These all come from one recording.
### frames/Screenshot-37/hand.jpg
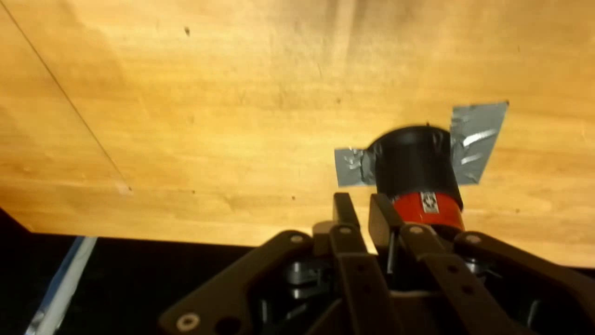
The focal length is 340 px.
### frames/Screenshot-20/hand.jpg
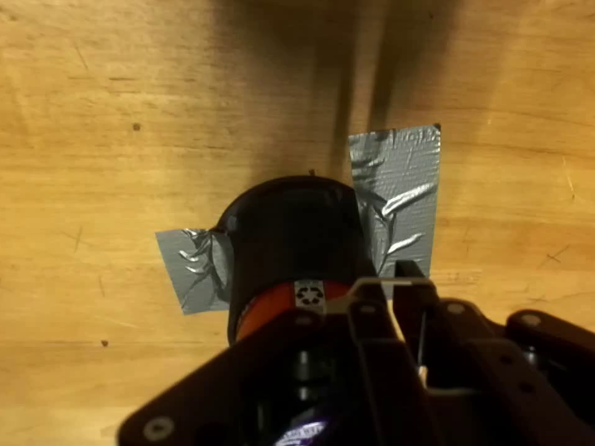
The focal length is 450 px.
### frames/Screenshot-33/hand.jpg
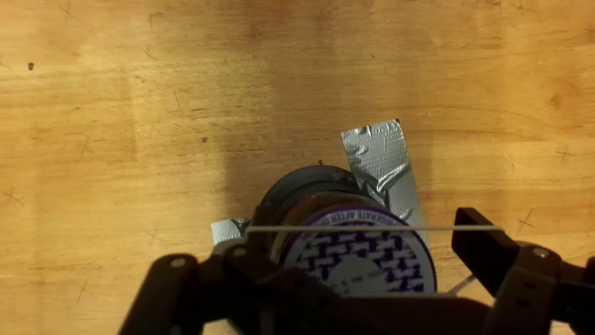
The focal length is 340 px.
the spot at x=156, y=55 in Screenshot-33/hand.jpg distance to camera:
26.3 cm
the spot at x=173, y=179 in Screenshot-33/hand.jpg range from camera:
26.5 cm
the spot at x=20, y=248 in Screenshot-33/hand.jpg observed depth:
26.3 cm
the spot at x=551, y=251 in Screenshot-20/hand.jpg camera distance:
29.0 cm
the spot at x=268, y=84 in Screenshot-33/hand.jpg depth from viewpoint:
26.5 cm
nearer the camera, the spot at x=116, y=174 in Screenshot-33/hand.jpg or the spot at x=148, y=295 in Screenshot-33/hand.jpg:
the spot at x=148, y=295 in Screenshot-33/hand.jpg
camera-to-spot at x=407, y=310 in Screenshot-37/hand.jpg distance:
8.9 cm
